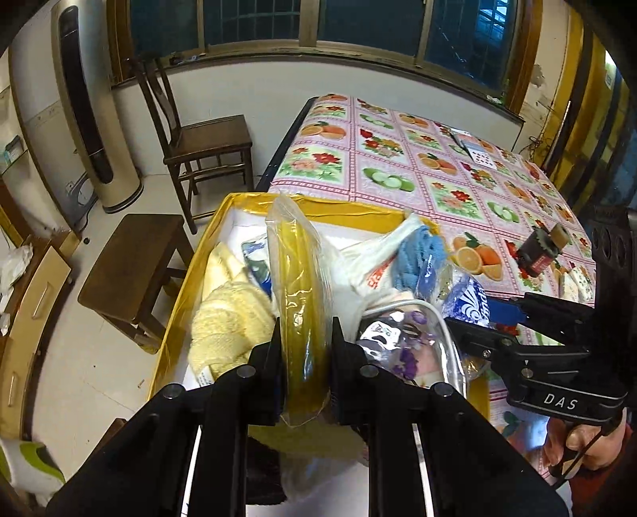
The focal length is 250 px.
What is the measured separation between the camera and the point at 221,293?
137mm

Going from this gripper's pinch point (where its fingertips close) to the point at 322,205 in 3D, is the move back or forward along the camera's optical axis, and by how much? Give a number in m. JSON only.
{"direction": "forward", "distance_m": 0.111}

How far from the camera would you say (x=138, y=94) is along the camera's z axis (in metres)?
1.07

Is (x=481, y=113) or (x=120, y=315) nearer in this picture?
(x=120, y=315)

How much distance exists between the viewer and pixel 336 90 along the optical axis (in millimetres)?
1100

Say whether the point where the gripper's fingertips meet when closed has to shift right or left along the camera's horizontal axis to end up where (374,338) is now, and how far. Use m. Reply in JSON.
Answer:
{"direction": "right", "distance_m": 0.038}

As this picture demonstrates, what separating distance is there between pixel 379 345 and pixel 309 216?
158 millimetres

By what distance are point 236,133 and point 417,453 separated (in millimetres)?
1254

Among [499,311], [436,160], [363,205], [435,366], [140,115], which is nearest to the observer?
[435,366]

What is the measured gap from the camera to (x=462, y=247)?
0.28 meters

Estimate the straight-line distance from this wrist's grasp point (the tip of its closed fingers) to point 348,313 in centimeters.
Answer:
2.5

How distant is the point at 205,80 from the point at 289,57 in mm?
519

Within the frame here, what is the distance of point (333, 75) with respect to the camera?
103.2 cm

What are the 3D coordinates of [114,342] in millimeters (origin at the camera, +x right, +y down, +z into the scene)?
(-895, 378, 837)

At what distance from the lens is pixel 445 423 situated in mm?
51

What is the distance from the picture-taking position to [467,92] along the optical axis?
2.997 feet

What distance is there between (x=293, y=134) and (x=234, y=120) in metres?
0.97

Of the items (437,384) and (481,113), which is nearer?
(437,384)

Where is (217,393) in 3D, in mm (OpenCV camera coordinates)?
(-28, 42, 66)

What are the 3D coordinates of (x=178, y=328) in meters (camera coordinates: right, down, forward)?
(-0.090, 0.048, 0.152)

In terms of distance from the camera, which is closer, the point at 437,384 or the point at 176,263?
the point at 437,384

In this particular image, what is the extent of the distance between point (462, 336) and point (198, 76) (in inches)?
64.68

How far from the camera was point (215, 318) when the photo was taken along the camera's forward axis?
0.422 ft

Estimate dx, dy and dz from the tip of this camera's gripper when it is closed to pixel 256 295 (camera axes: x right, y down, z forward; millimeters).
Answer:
(-28, -15, 6)

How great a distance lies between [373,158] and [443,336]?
34.3cm

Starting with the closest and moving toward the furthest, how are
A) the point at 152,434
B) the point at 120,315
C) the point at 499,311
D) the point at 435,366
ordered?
the point at 152,434 → the point at 435,366 → the point at 499,311 → the point at 120,315

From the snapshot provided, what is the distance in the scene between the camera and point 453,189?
0.37 m
